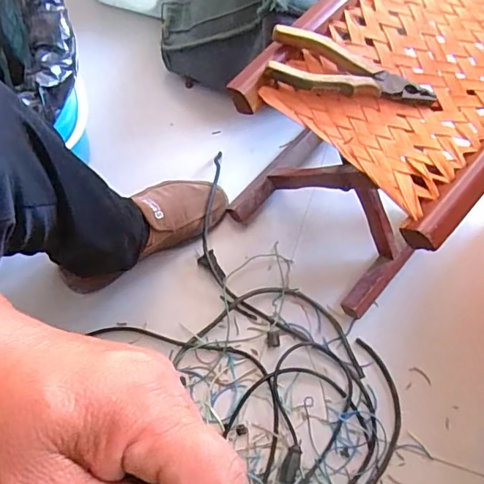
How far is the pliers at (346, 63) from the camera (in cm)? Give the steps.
Edges: (271, 61), (437, 102)
Physical size across the view ≈ 16.9 cm
Size in pixels = sqrt((437 - 271)^2 + (102 - 61)^2) = 171 px
Focal length ≈ 490 px
Depth = focal length * physical size / size in pixels = 490 * 16.9 / 171 = 48.4 cm
